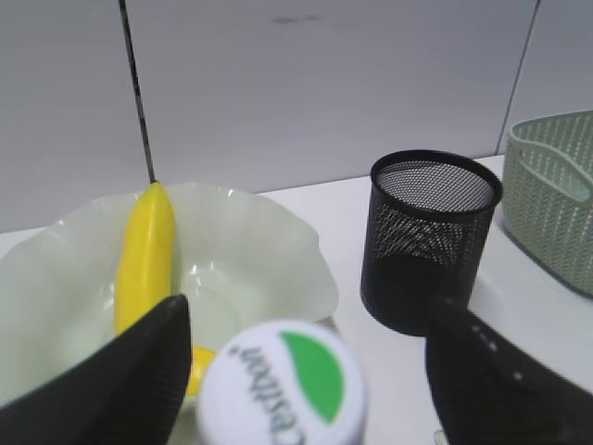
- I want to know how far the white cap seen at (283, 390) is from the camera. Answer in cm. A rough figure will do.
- The white cap seen at (283, 390) sits about 8 cm away.
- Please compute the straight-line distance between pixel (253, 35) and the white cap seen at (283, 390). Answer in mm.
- Just about 347 mm.
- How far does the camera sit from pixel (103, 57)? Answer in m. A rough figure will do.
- 0.35 m, roughly.
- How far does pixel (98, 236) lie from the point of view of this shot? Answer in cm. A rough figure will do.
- Estimated at 34 cm.
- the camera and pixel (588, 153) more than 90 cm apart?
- nope
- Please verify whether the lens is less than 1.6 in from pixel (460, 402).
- nope
